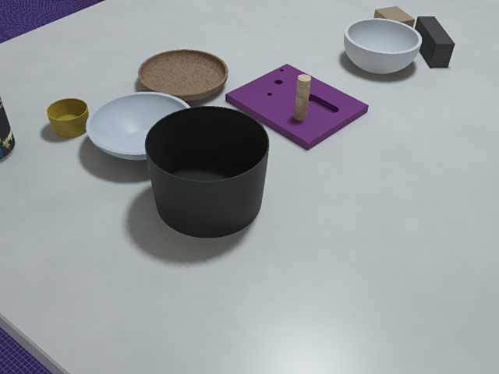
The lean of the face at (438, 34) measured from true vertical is 90 degrees.
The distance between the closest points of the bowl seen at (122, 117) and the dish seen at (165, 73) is 0.022 m.
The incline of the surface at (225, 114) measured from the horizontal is 88 degrees.
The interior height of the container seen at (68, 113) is 0.021 m.
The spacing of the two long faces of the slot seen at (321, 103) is 0.016 m.
